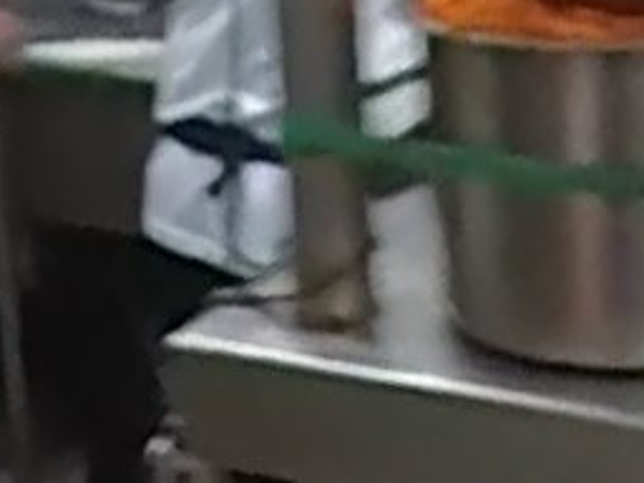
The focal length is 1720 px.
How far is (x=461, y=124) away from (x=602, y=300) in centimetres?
5.9

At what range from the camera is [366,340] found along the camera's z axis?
0.48 metres

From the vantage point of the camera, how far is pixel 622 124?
1.388ft

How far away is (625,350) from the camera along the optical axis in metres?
0.44

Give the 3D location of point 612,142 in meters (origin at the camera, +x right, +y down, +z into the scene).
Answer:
(0.072, -0.024, 0.426)

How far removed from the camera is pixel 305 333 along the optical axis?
1.570 feet

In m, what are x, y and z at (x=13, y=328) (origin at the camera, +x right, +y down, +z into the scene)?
(-0.471, 0.133, 2.624)

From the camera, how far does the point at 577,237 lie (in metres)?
0.43

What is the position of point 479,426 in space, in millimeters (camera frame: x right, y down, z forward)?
(91, 107, 988)

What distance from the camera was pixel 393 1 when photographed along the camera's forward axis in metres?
0.46

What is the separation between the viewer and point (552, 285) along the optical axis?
1.456 feet

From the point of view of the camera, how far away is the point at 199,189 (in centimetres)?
202.0

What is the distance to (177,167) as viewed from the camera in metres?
1.97

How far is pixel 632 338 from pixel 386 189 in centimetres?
8.0
